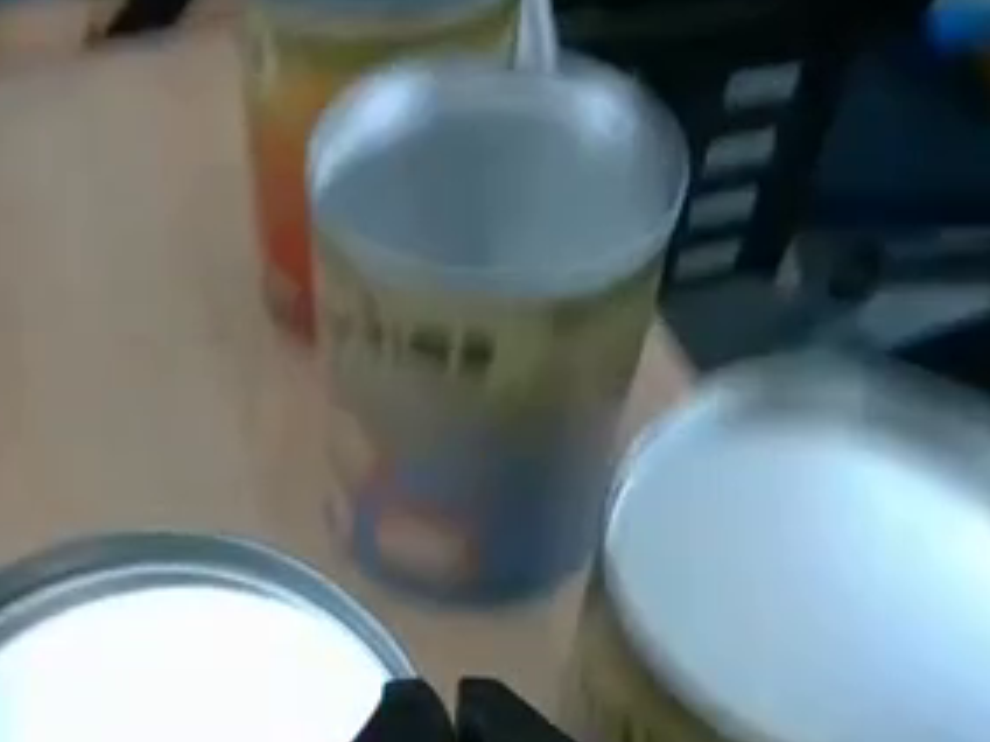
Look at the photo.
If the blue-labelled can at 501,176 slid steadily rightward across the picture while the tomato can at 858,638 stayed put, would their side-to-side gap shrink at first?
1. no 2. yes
2. yes
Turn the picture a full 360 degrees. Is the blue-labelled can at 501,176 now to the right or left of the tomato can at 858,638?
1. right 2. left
2. left
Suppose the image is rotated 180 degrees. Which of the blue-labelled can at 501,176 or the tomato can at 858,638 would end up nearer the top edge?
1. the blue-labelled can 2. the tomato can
2. the tomato can
